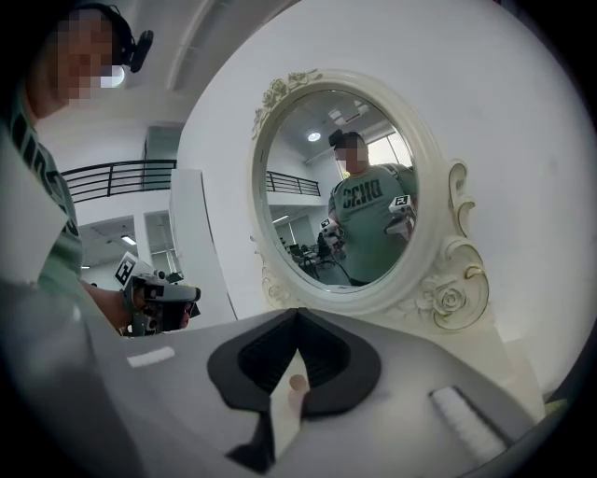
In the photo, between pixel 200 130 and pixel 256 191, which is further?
pixel 200 130

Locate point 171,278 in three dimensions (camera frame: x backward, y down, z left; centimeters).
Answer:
(-170.6, 60.8, 194.6)

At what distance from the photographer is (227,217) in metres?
0.740

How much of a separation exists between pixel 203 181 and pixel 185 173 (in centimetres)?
19.0

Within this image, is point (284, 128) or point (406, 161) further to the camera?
point (284, 128)

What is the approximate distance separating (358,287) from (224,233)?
794 millimetres

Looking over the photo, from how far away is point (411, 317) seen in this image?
0.752 ft

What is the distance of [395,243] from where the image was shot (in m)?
0.262

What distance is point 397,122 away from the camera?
0.596 ft

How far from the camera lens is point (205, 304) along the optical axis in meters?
0.913

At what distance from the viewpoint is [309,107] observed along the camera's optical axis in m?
0.321

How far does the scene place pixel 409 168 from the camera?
21.1cm

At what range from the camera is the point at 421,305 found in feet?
0.705

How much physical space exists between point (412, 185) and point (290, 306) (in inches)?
19.46

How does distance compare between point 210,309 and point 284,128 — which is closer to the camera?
point 284,128

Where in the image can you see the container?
[297,384]

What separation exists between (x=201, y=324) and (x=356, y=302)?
114.4cm

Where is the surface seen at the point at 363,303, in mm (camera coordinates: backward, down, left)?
(-287, 147, -149)
